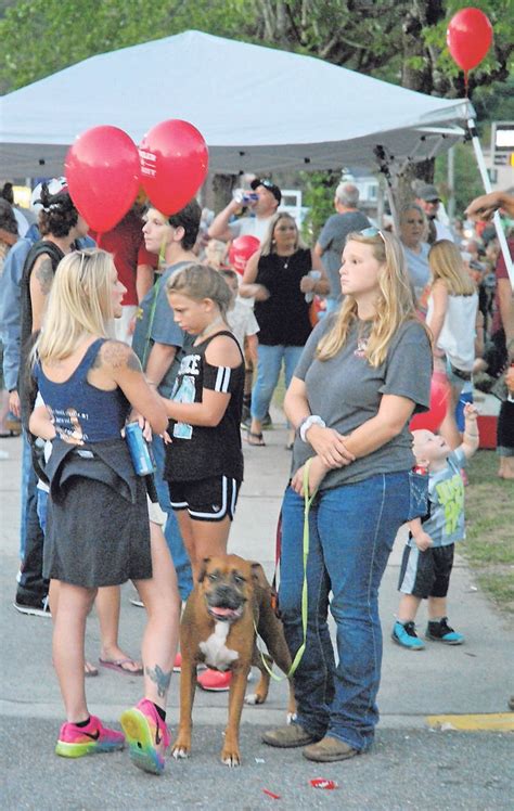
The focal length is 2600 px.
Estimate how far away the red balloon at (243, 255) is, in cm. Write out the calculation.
Edge pixels: (256, 237), (234, 270)
Actual size ≈ 37.5 cm
Size in pixels = √((256 − 234)² + (270 − 237)²) = 40 px
Distance = focal length × actual size / size in pixels = 2600 × 37.5 / 40 = 2437.5 cm
